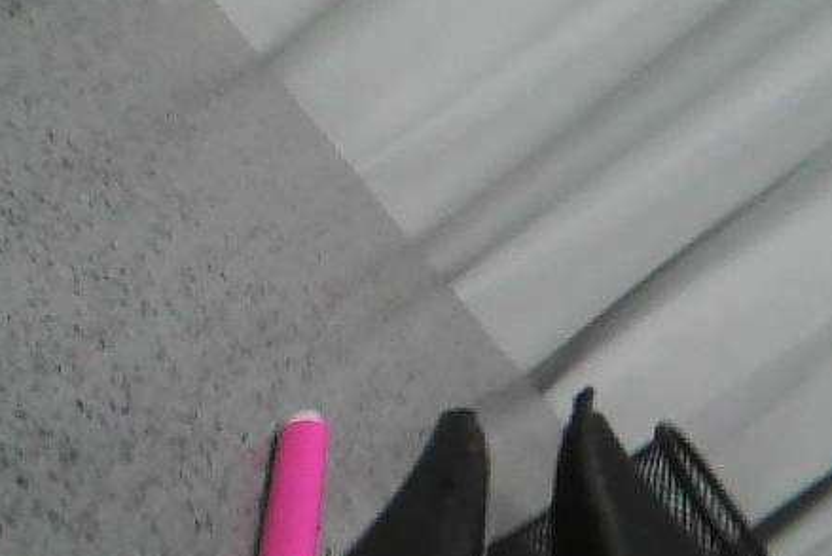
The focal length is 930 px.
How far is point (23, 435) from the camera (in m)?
0.22
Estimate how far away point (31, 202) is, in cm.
28.4
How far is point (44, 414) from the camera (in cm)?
23.2
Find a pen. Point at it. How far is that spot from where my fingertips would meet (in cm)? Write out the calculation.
Where the fingertips would meet: pixel (524, 478), depth ≈ 11.6 cm
Pen: pixel (290, 526), depth ≈ 27.1 cm
Forward = object depth − fingertip depth = 27.1 − 11.6 = 15.5 cm
Right of the fingertips ≈ -6.8 cm
Down from the fingertips ≈ 5.7 cm
Total distance = √(forward² + right² + down²) = √(15.5² + (-6.8)² + 5.7²) = 17.9 cm
